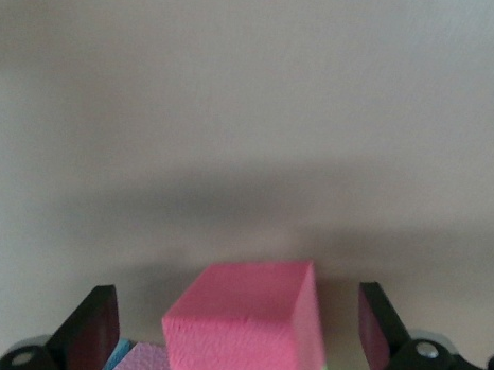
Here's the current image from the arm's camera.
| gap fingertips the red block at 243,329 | 1.8 cm |
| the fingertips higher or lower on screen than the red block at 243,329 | higher |
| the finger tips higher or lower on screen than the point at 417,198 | lower |
